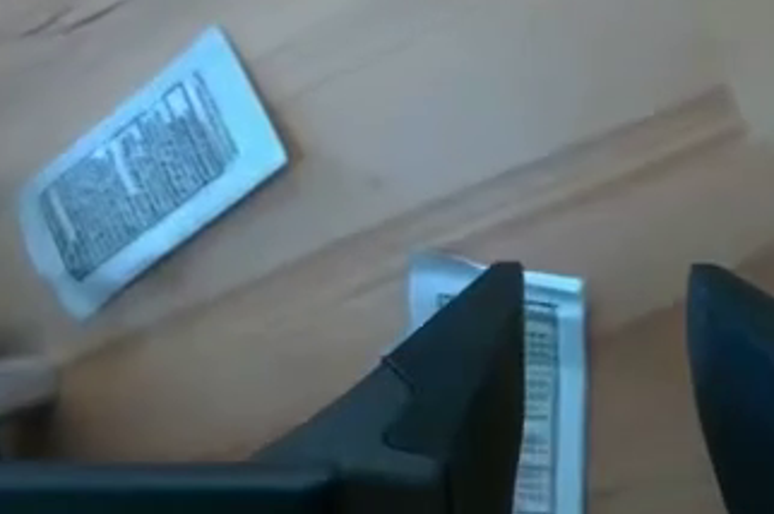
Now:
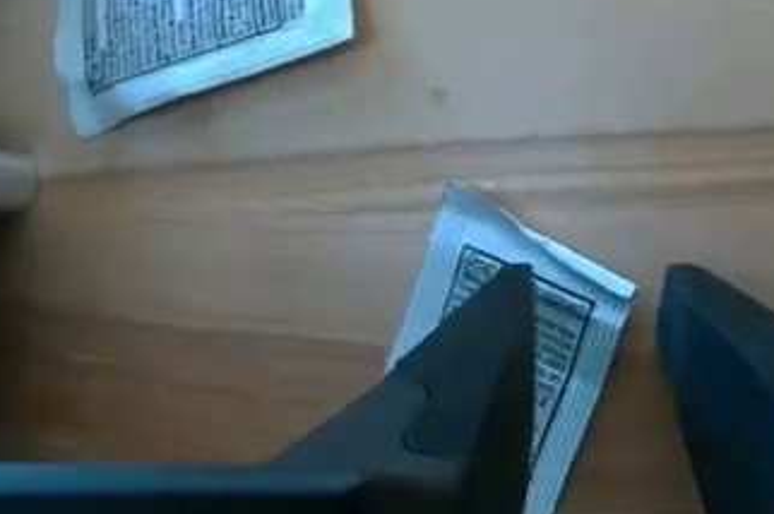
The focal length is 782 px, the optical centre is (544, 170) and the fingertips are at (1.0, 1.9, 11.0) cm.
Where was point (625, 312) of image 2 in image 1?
[581, 303]
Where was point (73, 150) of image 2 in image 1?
[77, 334]
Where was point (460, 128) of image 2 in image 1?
[402, 203]
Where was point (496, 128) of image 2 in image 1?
[430, 194]
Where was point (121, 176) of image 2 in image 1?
[126, 342]
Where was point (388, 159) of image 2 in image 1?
[351, 249]
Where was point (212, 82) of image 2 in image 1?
[182, 237]
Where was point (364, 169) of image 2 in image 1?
[334, 264]
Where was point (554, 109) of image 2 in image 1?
[469, 162]
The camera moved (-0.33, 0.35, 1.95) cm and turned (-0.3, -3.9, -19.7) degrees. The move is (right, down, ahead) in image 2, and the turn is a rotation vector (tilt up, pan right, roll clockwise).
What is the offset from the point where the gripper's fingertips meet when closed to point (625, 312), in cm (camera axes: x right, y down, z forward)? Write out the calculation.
Match in image 1: (581, 303)
Lens distortion: small
Without the rotation = (581, 303) rotated by (0.3, 3.9, 19.7) degrees = (587, 313)
Disparity in x = 587 - 625 = -38 px
Pixels from centre = 587 - 544 = 43 px
Depth = (focal length * move right - pixels from centre * move ahead) / disparity = (782 * (-0.33) - 43 * 1.95) / (-38) = (-258.06 - 83.85) / (-38) = -341.91 / (-38) = 9.0 cm
Right of the camera = (x - centre x) * depth / focal length = (625 - 544) * 9.0 / 782 = 0.9 cm
Down from the camera = (y - centre y) * depth / focal length = (312 - 170) * 9.0 / 782 = 1.6 cm
Offset = (right, down, depth) - fingertips = (0.9, 1.6, 9.0) - (1.0, 1.9, 11.0) = (-0.1, -0.3, -2.0) cm
Would the fingertips close on that exact spot? yes
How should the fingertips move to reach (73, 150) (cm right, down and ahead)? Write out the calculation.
Match in image 1: (77, 334)
Lens distortion: small
Without the rotation = (77, 334) rotated by (0.3, 3.9, 19.7) degrees = (120, 172)
Disparity in x = 120 - 73 = 47 px
Pixels from centre = 120 - 544 = -424 px
Depth = (focal length * move right - pixels from centre * move ahead) / disparity = (782 * (-0.33) - (-424) * 1.95) / 47 = (-258.06 - (-826.8)) / 47 = 568.74 / 47 = 12.1 cm
Right of the camera = (x - centre x) * depth / focal length = (73 - 544) * 12.1 / 782 = -7.3 cm
Down from the camera = (y - centre y) * depth / focal length = (150 - 170) * 12.1 / 782 = -0.3 cm
Offset = (right, down, depth) - fingertips = (-7.3, -0.3, 12.1) - (1.0, 1.9, 11.0) = (-8.3, -2.2, 1.1) cm
Would the fingertips close on that exact spot? no
